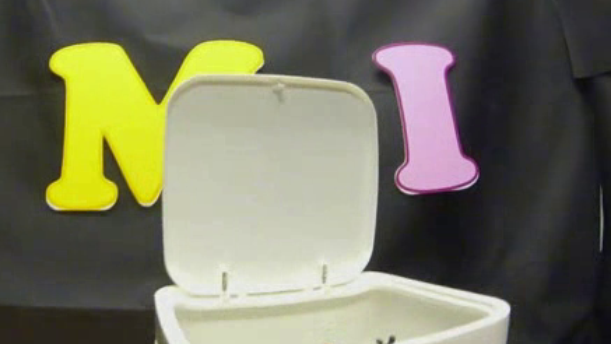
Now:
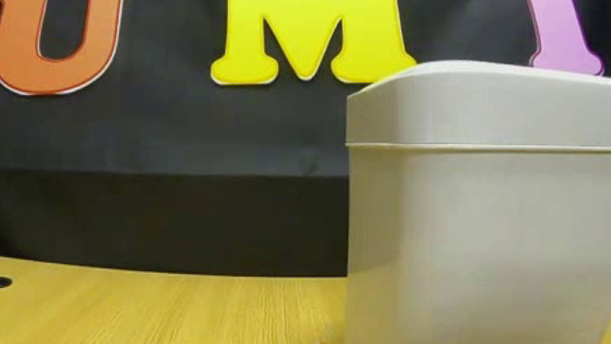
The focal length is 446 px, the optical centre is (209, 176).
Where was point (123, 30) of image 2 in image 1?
out of view
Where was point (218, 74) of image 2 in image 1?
[54, 198]
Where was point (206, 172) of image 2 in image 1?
[40, 304]
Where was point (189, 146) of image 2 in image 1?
[21, 275]
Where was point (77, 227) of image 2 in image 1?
out of view
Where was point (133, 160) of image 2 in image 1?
out of view
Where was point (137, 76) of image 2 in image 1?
out of view
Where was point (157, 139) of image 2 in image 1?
out of view
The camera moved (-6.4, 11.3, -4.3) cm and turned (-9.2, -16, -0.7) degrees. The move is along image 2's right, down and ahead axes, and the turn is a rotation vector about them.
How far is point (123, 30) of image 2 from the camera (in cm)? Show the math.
In image 1: out of view, so can't triangulate
Depth by eye ≈ 73.1 cm
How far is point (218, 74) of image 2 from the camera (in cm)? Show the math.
In image 1: (54, 198)
Lens distortion: too large to triangulate
Depth by eye ≈ 70.0 cm
